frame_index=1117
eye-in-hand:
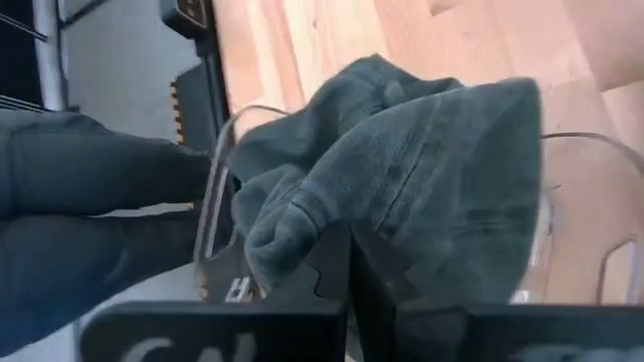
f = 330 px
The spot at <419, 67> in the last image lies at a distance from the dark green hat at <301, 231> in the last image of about 255 millimeters.
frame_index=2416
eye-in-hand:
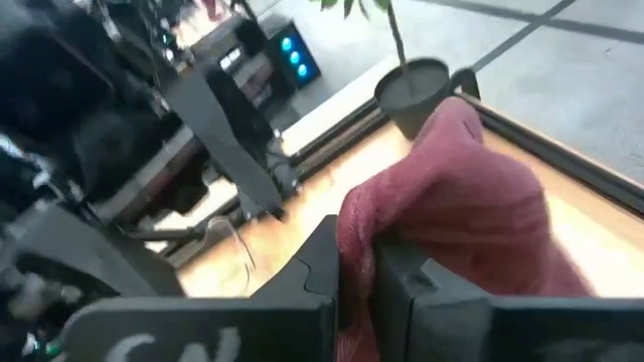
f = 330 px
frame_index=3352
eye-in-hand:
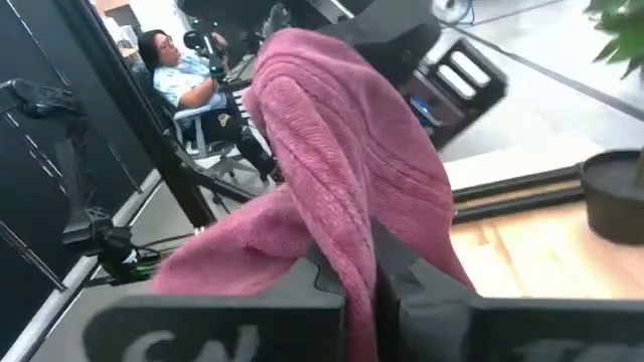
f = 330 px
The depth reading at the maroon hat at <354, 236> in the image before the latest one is 83 millimeters.
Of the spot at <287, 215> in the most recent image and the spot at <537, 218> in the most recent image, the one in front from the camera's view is the spot at <287, 215> in the most recent image.
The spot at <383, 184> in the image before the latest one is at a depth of 93 millimeters.
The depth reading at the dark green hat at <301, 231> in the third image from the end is 110 millimeters.
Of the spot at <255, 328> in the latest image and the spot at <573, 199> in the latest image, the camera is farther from the spot at <573, 199> in the latest image.
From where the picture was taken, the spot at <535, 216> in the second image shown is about 99 millimeters away.
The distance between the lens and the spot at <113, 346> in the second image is 35 millimeters.
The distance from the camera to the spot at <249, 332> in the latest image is 35 millimeters.
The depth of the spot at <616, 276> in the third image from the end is 233 millimeters.
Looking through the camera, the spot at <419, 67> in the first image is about 309 millimeters away.
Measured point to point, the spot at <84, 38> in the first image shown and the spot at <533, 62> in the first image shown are 2641 millimeters apart.
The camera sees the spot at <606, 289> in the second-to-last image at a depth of 339 millimeters.
